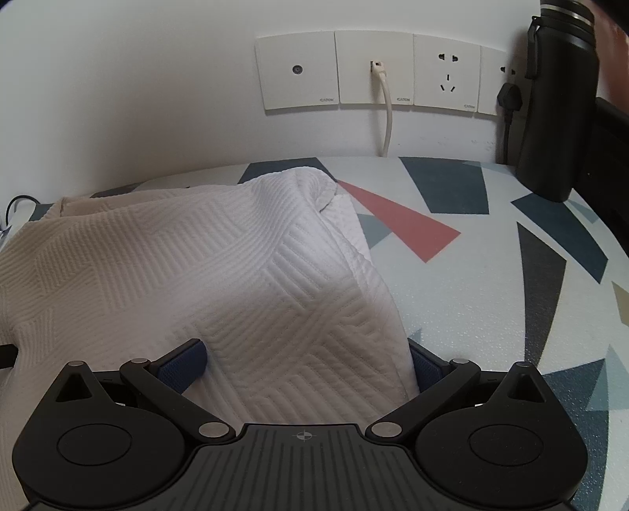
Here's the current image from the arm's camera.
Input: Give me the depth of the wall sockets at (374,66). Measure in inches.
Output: 9.9
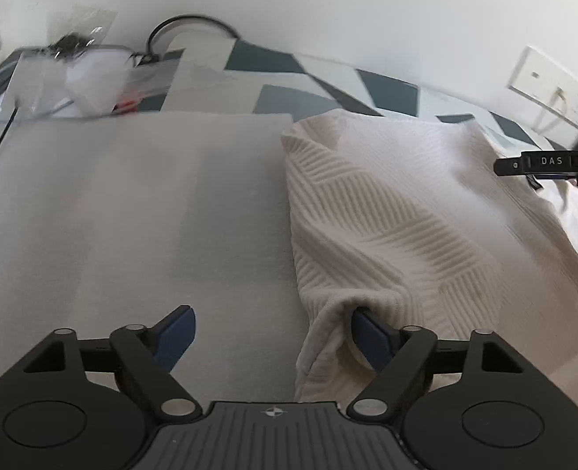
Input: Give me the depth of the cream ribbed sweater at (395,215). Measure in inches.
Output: 8.2
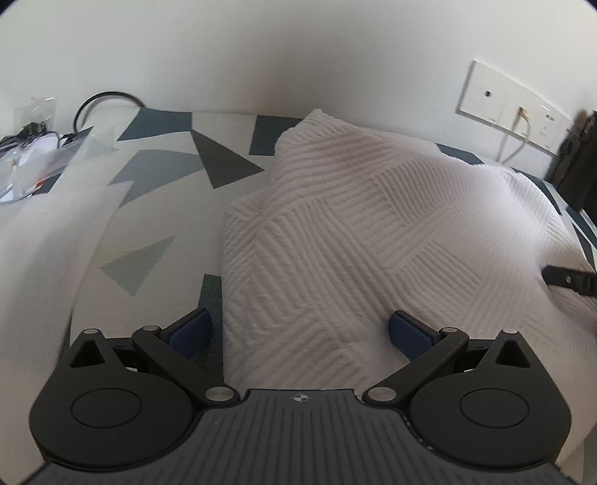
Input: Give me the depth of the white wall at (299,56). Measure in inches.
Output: 12.1
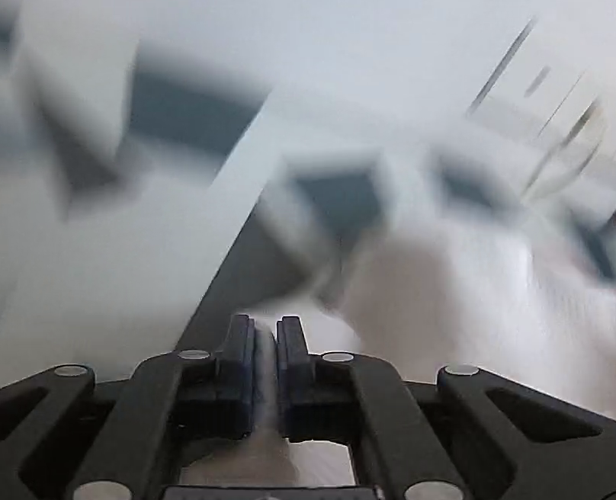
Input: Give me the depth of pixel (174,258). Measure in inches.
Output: 11.1
